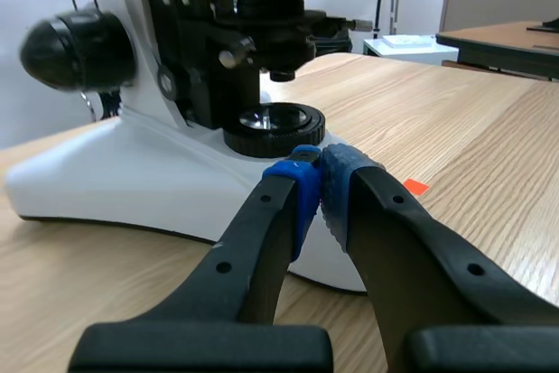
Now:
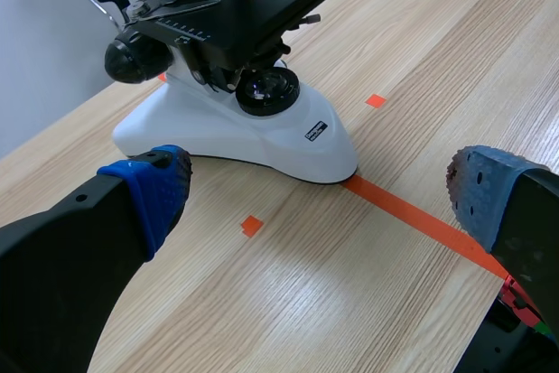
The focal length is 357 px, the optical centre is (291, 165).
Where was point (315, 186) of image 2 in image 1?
[336, 297]
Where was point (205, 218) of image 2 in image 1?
hidden
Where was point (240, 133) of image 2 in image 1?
[219, 184]
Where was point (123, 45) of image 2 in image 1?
[63, 26]
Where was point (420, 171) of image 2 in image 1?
hidden
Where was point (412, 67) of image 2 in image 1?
[453, 155]
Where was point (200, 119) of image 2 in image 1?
[156, 162]
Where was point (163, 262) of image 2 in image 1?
out of view
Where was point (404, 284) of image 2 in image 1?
out of view
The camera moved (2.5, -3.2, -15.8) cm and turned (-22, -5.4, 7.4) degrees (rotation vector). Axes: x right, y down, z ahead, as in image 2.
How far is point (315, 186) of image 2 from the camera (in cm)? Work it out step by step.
In image 1: (336, 297)
Lens distortion: small
Corrected for the turn = (336, 297) rotated by (22, 5.4, -7.4) degrees = (375, 147)
Shift in x = 375 - 315 = 60 px
Pixels from centre = 375 - 291 = 84 px
Depth = (focal length × move right - pixels from centre × move ahead) / shift = (357 × 2.5 - 84 × (-15.8)) / 60 = (892.5 - (-1327.2)) / 60 = 2219.7 / 60 = 37.0 cm
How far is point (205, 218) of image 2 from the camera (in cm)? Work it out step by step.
In image 1: hidden, so can't triangulate
Depth by eye ≈ 37.5 cm
